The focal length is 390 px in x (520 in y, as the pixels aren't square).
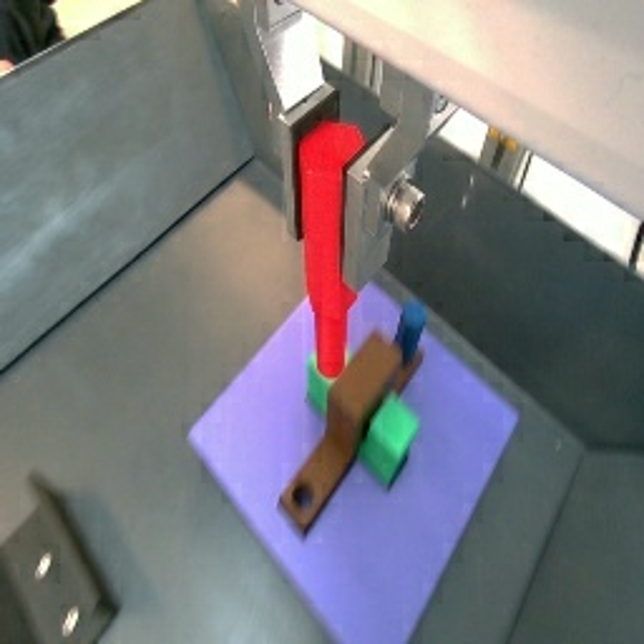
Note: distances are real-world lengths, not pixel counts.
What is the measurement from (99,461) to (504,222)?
46.2cm

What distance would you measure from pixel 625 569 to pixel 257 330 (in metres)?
0.40

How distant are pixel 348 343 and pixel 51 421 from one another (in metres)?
0.34

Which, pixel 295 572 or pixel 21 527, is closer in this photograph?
pixel 295 572

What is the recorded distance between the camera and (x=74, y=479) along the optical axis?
0.41 meters

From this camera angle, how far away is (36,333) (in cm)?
47.6

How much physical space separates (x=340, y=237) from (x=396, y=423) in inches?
8.33

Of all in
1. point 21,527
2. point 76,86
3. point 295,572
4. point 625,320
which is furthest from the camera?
point 76,86

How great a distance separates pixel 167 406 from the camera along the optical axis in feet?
1.46

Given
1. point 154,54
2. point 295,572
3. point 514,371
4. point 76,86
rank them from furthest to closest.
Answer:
point 154,54 → point 76,86 → point 514,371 → point 295,572

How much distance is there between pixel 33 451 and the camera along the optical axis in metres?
0.42

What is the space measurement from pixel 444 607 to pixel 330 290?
31.6 centimetres

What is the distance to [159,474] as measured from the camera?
0.41 meters

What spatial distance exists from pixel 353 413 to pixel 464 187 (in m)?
0.23

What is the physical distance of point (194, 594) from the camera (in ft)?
1.20

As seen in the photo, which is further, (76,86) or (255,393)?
(76,86)

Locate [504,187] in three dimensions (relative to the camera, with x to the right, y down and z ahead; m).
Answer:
(0.185, -0.098, 0.380)

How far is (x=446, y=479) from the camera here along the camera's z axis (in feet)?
1.18

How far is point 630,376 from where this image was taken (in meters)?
0.36

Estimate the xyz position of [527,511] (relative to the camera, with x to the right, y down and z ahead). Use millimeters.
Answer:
(218, 147, 399)

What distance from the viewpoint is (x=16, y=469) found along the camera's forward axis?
16.28 inches

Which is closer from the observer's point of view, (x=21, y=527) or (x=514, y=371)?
(x=21, y=527)

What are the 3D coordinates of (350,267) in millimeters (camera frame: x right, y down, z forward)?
(13, -14, 139)
